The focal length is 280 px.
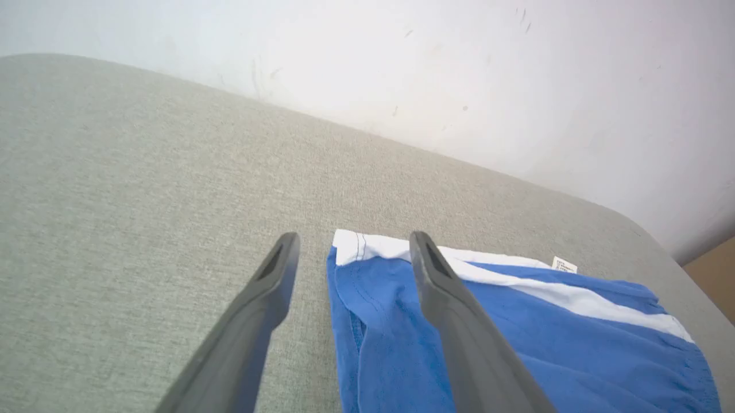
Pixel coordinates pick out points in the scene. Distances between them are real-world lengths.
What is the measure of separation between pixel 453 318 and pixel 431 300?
11 millimetres

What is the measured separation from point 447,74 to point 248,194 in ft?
1.416

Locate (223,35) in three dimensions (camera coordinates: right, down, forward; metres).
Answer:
(-0.245, -0.313, 0.466)

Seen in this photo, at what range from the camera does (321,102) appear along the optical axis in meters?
0.545

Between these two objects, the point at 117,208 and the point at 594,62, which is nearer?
the point at 117,208

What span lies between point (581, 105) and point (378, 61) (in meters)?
0.404

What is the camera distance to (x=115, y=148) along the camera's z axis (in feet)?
0.776

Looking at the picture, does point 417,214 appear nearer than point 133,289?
No

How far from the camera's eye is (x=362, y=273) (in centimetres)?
19.7

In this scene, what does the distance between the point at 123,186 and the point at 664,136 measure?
35.92 inches

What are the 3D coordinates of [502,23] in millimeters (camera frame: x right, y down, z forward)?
(219, -318, 443)

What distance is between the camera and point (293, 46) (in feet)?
1.564

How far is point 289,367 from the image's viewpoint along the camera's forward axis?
0.542 feet

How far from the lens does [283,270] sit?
8.2 centimetres

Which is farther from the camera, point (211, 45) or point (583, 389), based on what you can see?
point (211, 45)

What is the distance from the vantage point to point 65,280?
6.17 inches

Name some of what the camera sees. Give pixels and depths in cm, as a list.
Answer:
- garment (575,332): 21.5 cm

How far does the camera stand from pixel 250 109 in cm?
35.8
